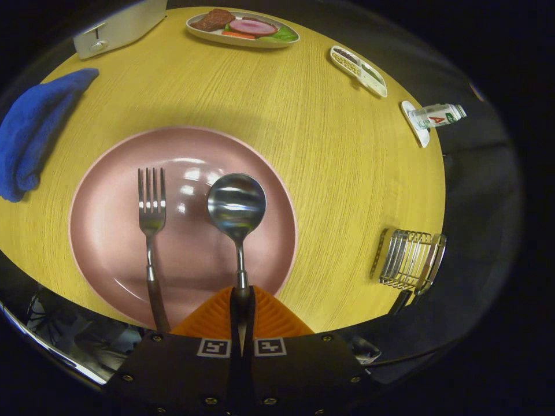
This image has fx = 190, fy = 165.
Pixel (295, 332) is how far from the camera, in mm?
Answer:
about 77 mm
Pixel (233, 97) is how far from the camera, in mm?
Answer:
about 177 mm
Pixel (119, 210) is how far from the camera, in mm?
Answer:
about 123 mm
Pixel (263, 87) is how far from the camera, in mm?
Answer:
about 193 mm
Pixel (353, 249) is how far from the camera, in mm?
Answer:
about 246 mm
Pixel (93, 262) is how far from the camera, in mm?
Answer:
about 100 mm
